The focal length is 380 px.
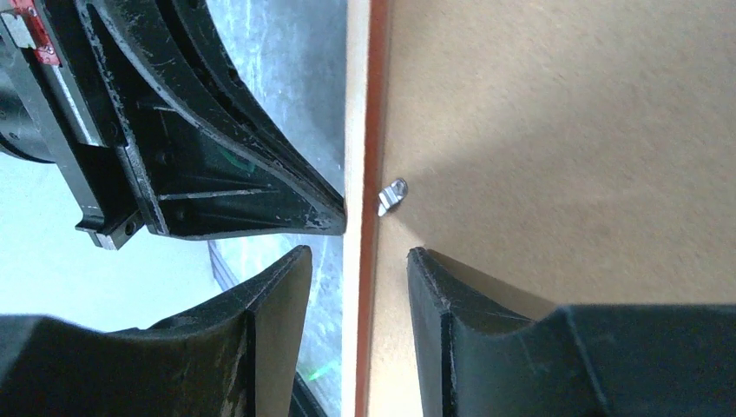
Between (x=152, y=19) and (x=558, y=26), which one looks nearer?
(x=558, y=26)

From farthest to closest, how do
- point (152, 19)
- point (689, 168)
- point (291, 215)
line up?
point (291, 215) → point (152, 19) → point (689, 168)

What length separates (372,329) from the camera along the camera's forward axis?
0.202 m

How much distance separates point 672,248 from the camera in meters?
0.082

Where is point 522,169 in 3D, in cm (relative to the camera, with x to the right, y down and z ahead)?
(4.2, -1.1, 10.8)

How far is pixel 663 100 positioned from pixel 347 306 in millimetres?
168

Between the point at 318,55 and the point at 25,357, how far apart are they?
18.9 centimetres

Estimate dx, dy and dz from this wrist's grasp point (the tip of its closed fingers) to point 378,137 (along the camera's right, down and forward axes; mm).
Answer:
(7, -47, 3)

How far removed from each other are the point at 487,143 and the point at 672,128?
0.047 meters

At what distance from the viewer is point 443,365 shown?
7.3 centimetres

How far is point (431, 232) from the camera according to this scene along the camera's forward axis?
14.5 cm

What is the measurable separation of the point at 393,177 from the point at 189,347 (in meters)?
0.114

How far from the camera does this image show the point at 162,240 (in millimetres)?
539

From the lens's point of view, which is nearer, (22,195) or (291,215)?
(291,215)

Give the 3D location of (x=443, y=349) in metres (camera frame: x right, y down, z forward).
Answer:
(0.013, 0.028, 0.074)

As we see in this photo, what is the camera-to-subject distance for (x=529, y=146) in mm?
104

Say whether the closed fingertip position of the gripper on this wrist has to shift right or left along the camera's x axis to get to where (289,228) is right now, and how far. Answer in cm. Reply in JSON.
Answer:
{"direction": "left", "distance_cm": 3.4}

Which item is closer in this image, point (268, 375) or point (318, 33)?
point (268, 375)

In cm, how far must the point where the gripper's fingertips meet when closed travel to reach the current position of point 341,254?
8.4

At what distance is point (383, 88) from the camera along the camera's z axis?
0.143 m

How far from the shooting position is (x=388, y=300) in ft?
0.596

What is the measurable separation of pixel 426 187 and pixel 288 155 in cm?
6.4

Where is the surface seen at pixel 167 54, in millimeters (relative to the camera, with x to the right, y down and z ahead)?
(-74, -54, 133)

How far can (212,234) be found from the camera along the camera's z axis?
17.2 cm

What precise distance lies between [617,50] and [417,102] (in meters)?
0.065

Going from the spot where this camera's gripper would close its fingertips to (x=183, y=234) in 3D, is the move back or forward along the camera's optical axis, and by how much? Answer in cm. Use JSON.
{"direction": "forward", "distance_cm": 2.0}

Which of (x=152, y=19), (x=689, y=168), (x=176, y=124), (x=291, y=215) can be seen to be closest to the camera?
(x=689, y=168)
